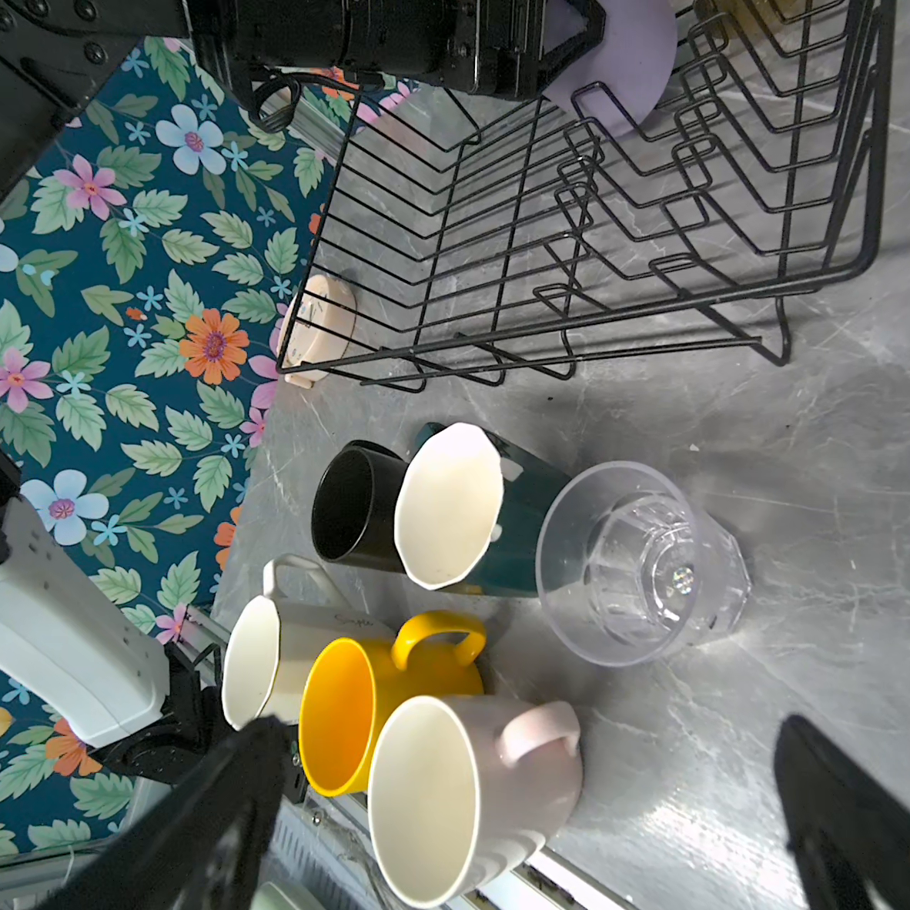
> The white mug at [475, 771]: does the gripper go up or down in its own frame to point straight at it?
down
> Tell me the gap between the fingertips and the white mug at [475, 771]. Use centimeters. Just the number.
16.1
